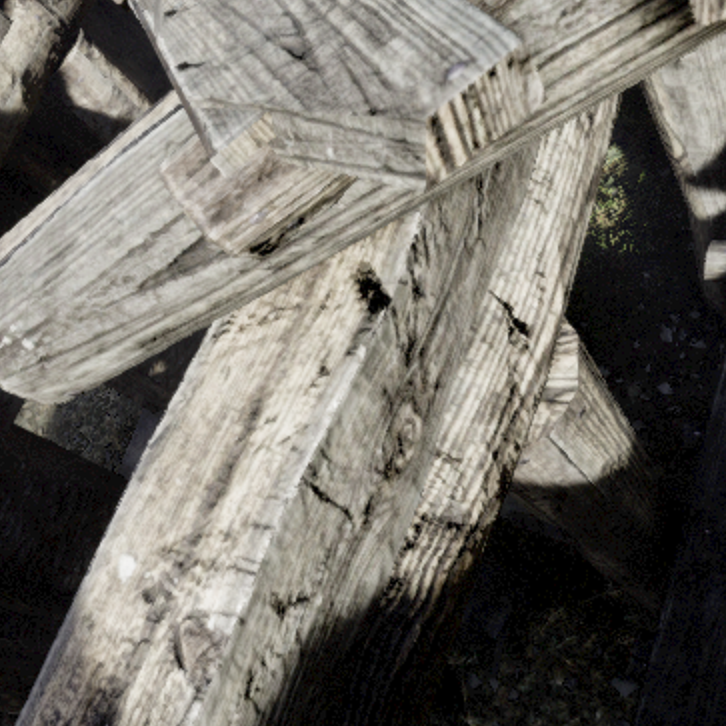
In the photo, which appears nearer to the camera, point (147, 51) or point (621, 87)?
point (621, 87)

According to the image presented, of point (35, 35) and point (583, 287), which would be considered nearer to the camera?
point (35, 35)

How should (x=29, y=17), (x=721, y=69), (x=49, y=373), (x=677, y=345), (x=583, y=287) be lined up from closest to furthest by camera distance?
1. (x=49, y=373)
2. (x=721, y=69)
3. (x=29, y=17)
4. (x=677, y=345)
5. (x=583, y=287)

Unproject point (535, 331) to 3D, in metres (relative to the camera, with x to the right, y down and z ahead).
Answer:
(0.40, -0.08, 1.66)

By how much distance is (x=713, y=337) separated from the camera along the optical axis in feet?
19.9

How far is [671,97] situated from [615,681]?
4.83 m

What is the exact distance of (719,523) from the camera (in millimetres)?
3552

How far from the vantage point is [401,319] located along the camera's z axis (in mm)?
1269

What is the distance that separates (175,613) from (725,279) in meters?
4.04

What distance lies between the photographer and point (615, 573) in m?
3.96

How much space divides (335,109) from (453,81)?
0.55 feet

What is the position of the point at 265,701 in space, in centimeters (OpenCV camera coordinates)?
(-18, 61, 114)

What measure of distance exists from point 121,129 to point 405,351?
485 cm

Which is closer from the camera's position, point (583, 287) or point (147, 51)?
point (583, 287)

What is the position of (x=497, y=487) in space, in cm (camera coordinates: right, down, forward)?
(31, 30, 161)

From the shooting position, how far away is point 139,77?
8081 mm

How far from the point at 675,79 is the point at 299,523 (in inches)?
136

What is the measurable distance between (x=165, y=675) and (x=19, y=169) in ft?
24.3

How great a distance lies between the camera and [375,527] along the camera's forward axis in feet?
4.37

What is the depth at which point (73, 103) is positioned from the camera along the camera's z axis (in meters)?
4.92

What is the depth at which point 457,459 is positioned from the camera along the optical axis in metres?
1.51

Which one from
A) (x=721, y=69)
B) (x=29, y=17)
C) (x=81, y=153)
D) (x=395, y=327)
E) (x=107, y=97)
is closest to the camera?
(x=395, y=327)

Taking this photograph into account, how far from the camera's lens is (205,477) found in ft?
3.99
